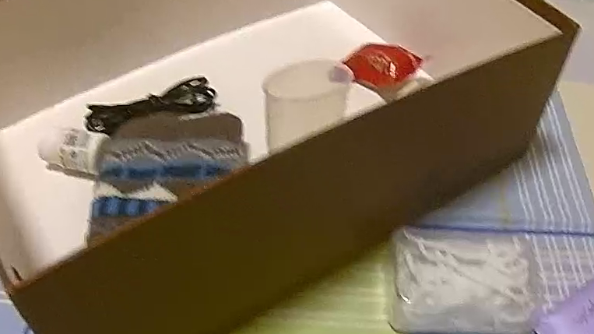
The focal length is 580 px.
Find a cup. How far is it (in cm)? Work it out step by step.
Position in the image: (307, 95)
Edge pixels: (265, 114), (352, 79)
Span in the image = √((352 − 265)² + (114 − 79)²) = 94 px
Real span ≈ 5.3 cm
Depth = focal length × real span / span in the image = 580 × 5.3 / 94 = 32.7 cm
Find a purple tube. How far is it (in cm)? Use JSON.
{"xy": [588, 320], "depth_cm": 31.2}
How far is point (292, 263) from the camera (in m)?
0.290
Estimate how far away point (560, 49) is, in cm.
31.4
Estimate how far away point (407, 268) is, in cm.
31.3
